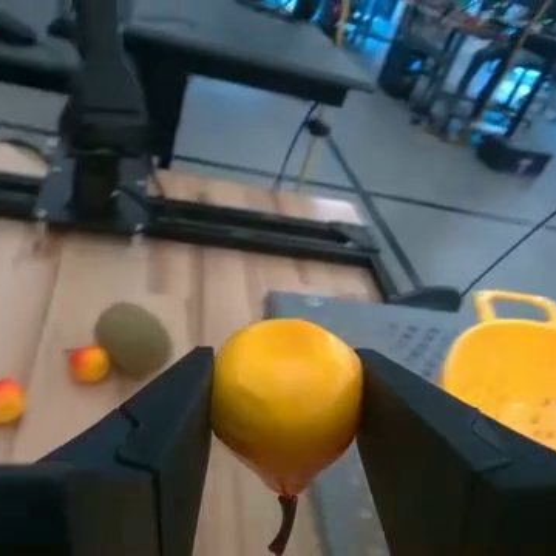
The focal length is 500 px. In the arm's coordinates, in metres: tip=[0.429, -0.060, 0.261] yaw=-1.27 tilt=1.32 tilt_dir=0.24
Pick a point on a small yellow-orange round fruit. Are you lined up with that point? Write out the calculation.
Small yellow-orange round fruit: pixel (288, 368)
Where the gripper would land, going straight down: (295, 368)
Gap right in the picture ≈ -0.005 m
Gap up in the picture ≈ -0.010 m
Picture right, in the arm's axes = (cos(yaw), sin(yaw)) = (cos(-1.27), sin(-1.27)) = (0.296, -0.955)
Picture up, in the arm's axes = (-sin(yaw), cos(yaw)) = (0.955, 0.296)
Move = gap right × picture right + gap up × picture up = -0.005 × (0.296, -0.955) + (-0.010) × (0.955, 0.296) = (-0.011, 0.002) m
Goal = tip + move = (0.429, -0.060) + (-0.011, 0.002) = (0.418, -0.058) m
Distance to move = √((-0.011)² + 0.002²) = 0.011 m
Lined up (within 0.02 m)? 0.011 < 0.02, so yes
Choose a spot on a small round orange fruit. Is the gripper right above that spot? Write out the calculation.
Small round orange fruit: pixel (88, 357)
Where the gripper would land, going straight down: (295, 368)
Gap right in the picture ≈ -0.085 m
Gap up in the picture ≈ 0.226 m
Picture right, in the arm's axes = (cos(yaw), sin(yaw)) = (cos(-1.27), sin(-1.27)) = (0.296, -0.955)
Picture up, in the arm's axes = (-sin(yaw), cos(yaw)) = (0.955, 0.296)
Move = gap right × picture right + gap up × picture up = -0.085 × (0.296, -0.955) + 0.226 × (0.955, 0.296) = (0.191, 0.148) m
Goal = tip + move = (0.429, -0.060) + (0.191, 0.148) = (0.620, 0.088) m
Distance to move = √(0.191² + 0.148²) = 0.242 m
Lined up (within 0.02 m)? 0.242 ≥ 0.02, so no
